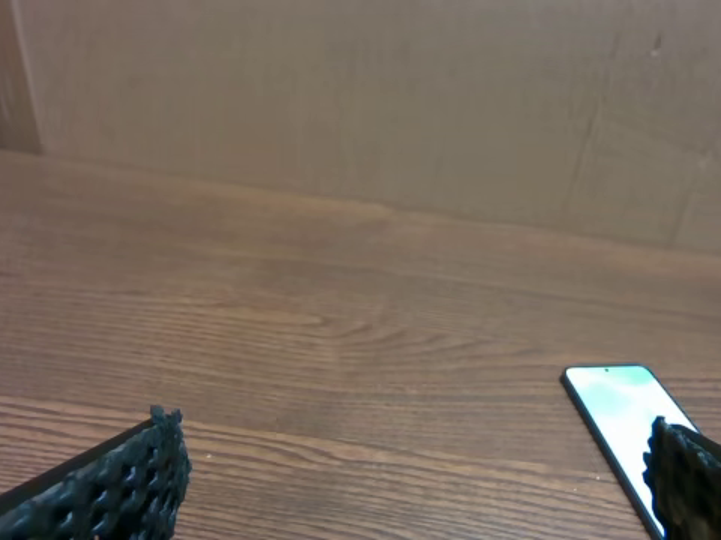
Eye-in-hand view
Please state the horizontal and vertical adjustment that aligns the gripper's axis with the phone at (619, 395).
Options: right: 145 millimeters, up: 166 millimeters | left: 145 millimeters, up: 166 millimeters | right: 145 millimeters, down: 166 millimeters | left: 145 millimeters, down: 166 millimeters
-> right: 145 millimeters, down: 166 millimeters
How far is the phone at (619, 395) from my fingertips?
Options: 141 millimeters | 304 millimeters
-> 304 millimeters
